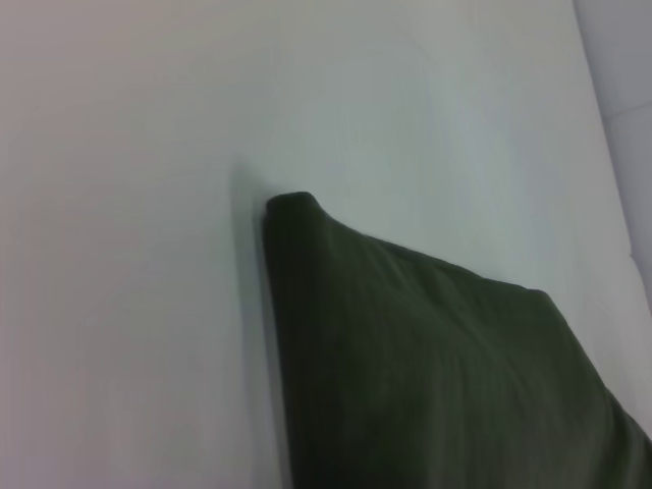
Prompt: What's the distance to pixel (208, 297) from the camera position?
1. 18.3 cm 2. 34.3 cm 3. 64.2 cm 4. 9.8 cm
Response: 1. 18.3 cm

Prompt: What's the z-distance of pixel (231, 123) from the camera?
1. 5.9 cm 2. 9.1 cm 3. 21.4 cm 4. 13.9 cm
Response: 3. 21.4 cm

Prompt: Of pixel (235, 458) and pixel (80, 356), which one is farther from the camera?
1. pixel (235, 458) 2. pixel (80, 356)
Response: 1. pixel (235, 458)

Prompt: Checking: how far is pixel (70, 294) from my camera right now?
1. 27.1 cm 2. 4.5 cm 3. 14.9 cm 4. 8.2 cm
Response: 3. 14.9 cm

